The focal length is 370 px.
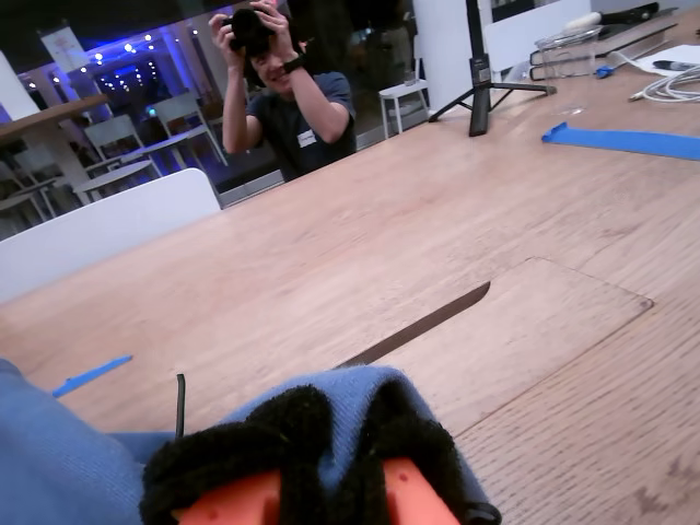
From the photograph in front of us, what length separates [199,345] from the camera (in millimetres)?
341

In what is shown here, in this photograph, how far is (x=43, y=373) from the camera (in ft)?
1.25

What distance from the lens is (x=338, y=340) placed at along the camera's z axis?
28.5 cm

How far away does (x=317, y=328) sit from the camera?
1.007 feet

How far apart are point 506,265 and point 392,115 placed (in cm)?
372.0

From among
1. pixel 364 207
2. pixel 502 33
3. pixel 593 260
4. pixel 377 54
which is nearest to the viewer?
pixel 593 260

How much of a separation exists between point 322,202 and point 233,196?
9.966ft

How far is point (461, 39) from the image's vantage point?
2.15 metres

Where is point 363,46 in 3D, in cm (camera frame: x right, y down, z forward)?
(41.2, -199.5, 345.5)

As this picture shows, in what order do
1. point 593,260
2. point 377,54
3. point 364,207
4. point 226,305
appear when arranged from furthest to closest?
1. point 377,54
2. point 364,207
3. point 226,305
4. point 593,260

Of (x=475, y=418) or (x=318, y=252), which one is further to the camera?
(x=318, y=252)

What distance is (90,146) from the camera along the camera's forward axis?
10.210 feet

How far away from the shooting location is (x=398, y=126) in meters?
3.65

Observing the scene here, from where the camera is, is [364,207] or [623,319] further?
[364,207]

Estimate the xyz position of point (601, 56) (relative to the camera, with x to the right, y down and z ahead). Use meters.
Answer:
(0.526, -0.383, 0.686)

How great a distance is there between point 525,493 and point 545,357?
0.272 ft

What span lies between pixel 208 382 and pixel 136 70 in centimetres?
330.9

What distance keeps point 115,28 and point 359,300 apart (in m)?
3.25

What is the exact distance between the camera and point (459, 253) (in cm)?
33.8

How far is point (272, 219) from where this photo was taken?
22.94 inches

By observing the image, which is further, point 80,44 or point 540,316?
point 80,44

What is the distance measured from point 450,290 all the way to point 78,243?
2.145 feet

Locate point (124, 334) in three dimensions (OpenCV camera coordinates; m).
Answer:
(-0.211, 0.078, 0.404)
